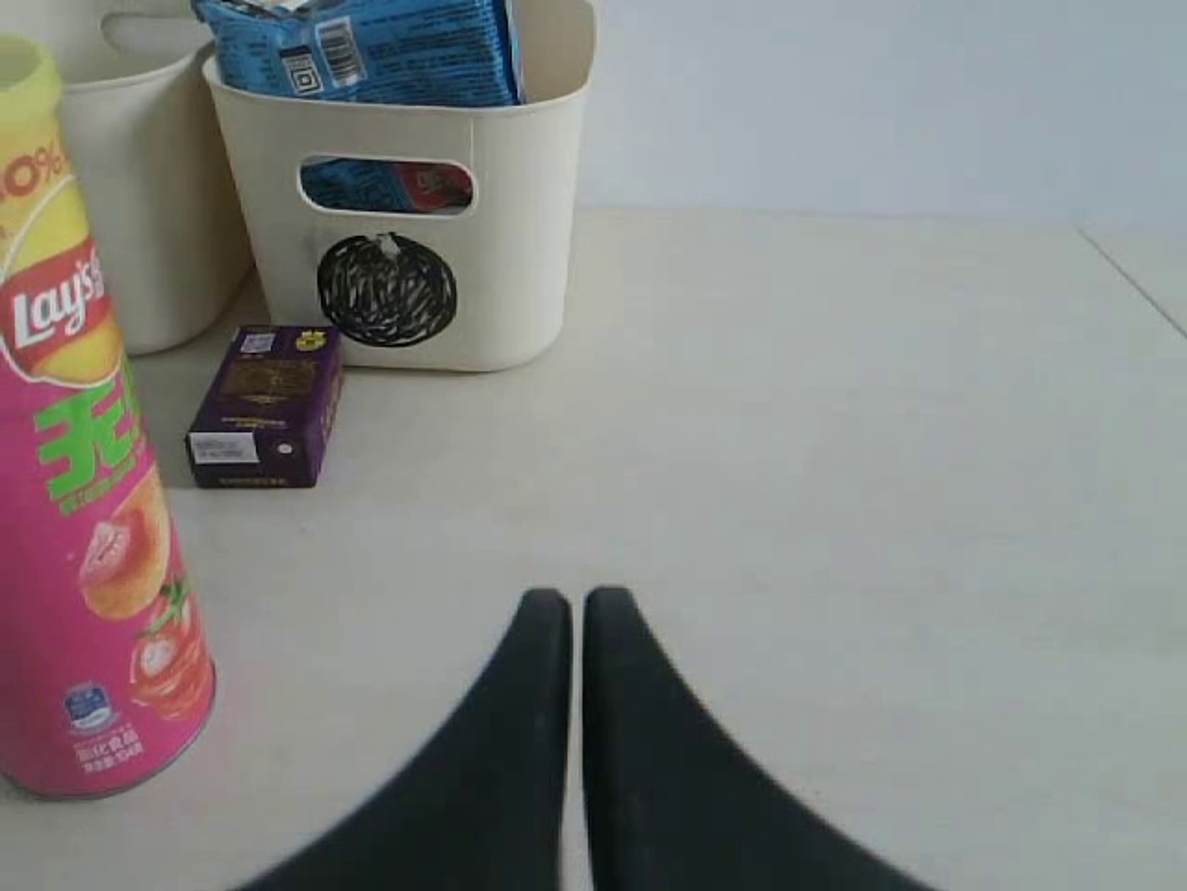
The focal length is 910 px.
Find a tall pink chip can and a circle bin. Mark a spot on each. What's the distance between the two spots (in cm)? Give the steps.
Tall pink chip can: pixel (104, 658), depth: about 24.9 cm
Circle bin: pixel (496, 255), depth: about 43.1 cm
Offset in the image plane: about 16.4 cm
Depth offset = 43.1 - 24.9 = 18.2 cm
Distance = sqrt(offset in the image plane^2 + depth offset^2) = sqrt(16.4^2 + 18.2^2) = 24.5 cm
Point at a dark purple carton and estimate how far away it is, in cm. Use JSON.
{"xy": [262, 427], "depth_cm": 38.4}
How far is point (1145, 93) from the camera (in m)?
0.603
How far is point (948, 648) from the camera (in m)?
0.339
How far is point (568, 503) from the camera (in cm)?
39.6
